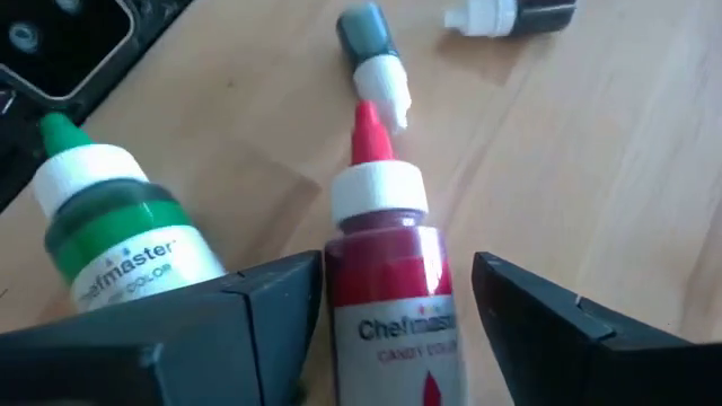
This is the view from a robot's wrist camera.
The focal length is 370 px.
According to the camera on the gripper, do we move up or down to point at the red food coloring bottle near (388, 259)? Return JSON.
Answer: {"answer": "up"}
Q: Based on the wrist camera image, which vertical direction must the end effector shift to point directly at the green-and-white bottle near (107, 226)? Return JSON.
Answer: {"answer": "up"}
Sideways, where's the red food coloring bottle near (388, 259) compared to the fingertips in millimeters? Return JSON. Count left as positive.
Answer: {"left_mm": 5}
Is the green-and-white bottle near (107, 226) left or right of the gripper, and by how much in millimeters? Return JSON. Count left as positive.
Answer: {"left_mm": 78}
